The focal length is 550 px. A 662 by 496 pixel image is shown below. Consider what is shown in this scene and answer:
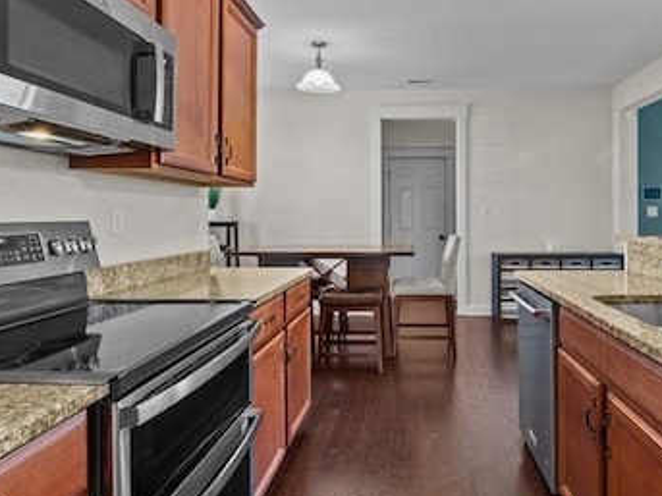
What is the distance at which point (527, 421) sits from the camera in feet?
8.14

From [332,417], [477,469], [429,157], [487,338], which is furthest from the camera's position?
[429,157]

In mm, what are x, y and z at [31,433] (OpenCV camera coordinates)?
(-423, 262, 869)

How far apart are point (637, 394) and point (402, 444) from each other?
159 cm

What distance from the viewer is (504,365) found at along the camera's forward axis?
4.01 meters

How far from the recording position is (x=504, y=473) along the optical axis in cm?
240

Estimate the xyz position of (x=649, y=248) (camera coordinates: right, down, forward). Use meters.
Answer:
(1.55, 0.00, 2.49)

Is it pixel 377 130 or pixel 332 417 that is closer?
pixel 332 417

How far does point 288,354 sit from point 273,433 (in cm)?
35

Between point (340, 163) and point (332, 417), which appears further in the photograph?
point (340, 163)

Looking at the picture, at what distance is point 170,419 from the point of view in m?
1.29

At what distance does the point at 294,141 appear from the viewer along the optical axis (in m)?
6.17

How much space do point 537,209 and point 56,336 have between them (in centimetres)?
537

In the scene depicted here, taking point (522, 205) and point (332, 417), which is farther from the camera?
point (522, 205)

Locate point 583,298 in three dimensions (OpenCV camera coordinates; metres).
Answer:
(0.91, 0.18, 1.88)

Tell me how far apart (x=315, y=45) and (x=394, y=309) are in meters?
2.23

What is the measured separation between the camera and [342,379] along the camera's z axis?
381 centimetres

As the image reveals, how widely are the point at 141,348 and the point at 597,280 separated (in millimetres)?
1932

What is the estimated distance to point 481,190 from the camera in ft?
19.4

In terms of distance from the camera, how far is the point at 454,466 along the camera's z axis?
8.19ft

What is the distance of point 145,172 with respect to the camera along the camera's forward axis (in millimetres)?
2293

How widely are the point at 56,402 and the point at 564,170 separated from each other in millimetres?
5832

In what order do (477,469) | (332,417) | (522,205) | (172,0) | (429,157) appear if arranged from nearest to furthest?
(172,0)
(477,469)
(332,417)
(522,205)
(429,157)
